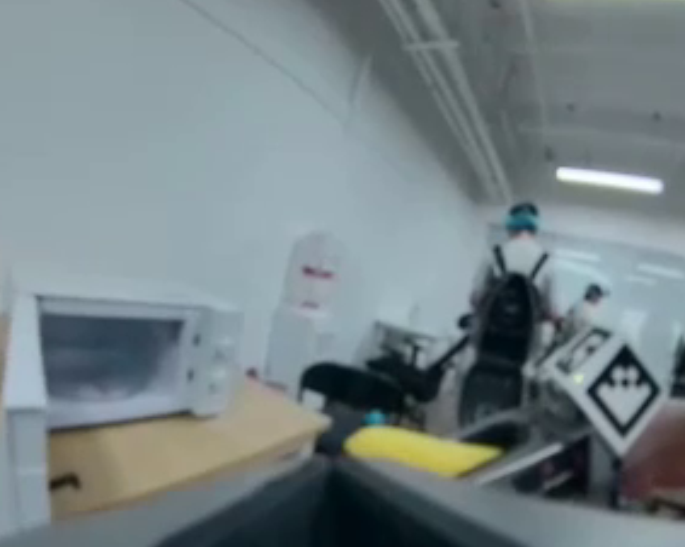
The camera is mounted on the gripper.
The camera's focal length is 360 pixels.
| direct distance the surface at (461,226)–the surface at (550,470) | 5.31 metres |
| the surface at (645,160) observed depth | 4.24 metres |
| camera proximity the surface at (550,470) vs the surface at (42,163) | the surface at (550,470) |
| depth at the surface at (487,180) | 5.04 metres |
